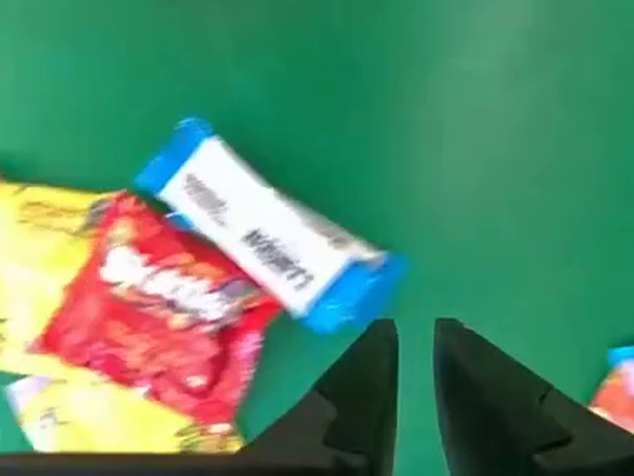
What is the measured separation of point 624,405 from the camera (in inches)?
8.34

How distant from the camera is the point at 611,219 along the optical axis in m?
0.213

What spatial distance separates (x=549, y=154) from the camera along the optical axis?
21.4cm

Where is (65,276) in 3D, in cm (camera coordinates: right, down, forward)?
(-10.1, 1.6, 22.9)

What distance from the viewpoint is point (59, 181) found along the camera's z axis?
0.778 ft

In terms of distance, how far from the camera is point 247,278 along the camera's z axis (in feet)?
0.717

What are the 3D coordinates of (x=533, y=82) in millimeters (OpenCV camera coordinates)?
(88, -63, 213)

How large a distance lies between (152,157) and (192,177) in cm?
2.9

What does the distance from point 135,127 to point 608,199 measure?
0.647 feet

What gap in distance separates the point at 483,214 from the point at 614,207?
0.055 m

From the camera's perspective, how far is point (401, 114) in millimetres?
220

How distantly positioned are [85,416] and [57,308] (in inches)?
1.90

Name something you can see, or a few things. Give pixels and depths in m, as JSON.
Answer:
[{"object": "red packet", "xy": [159, 304], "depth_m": 0.220}]

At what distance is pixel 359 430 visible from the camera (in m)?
0.062

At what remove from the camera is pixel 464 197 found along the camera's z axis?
0.219 meters
